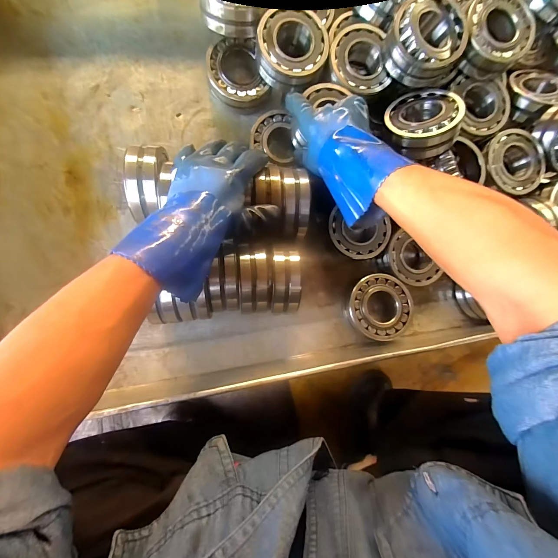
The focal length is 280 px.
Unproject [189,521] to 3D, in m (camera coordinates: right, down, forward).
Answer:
(-0.064, 0.173, 0.198)

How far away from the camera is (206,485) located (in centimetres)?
21.8

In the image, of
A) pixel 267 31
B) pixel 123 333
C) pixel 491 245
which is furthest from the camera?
pixel 267 31

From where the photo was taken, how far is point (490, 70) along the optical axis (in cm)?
47.8

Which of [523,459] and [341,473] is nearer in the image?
[523,459]

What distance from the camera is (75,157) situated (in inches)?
18.42

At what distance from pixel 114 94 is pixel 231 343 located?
0.479 m

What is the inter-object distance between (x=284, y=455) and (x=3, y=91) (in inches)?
26.72

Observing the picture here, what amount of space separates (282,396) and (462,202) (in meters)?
0.532

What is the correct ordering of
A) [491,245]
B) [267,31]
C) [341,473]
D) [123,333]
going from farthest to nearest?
1. [267,31]
2. [341,473]
3. [123,333]
4. [491,245]

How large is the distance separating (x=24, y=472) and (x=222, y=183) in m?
0.299

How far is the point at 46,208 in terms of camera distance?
45.5 cm

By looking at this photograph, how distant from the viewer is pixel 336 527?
8.79 inches

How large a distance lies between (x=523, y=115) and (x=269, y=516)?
0.791 m

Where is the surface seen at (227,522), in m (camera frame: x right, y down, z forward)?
(-0.037, 0.171, 0.195)

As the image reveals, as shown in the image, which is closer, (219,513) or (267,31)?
(219,513)

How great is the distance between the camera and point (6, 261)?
42.7 cm

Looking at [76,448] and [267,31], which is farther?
[267,31]

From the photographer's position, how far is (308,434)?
0.631 m

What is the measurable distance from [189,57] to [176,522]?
651mm

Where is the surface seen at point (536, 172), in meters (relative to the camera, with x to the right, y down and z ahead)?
(0.464, -0.192, 0.498)

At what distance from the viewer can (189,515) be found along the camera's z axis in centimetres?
20.1

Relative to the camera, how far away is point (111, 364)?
256 mm
